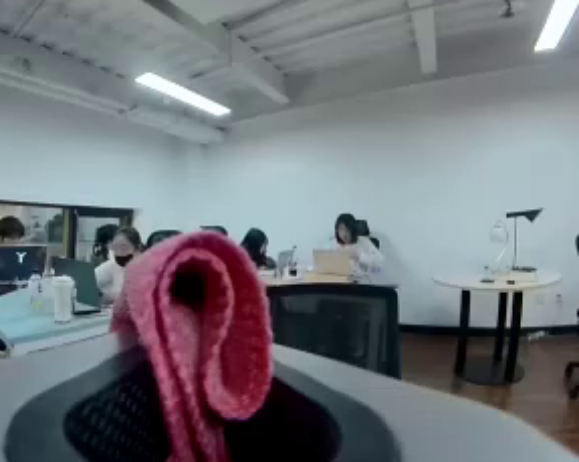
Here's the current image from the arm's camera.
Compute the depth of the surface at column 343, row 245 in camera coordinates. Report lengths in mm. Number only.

2752

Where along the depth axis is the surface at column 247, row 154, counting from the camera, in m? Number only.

3.892

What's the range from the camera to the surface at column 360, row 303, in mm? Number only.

1083

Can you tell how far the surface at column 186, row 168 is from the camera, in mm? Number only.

4337

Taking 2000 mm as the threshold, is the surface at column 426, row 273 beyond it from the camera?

yes

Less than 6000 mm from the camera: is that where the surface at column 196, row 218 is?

yes

